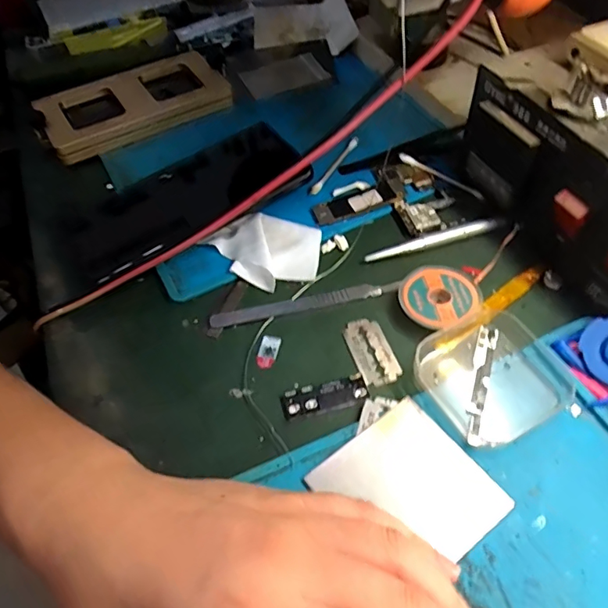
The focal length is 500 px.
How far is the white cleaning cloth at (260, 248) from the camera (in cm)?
32.5
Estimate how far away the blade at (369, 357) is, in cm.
27.9
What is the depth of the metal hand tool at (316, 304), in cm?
30.1
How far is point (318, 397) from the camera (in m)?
0.259
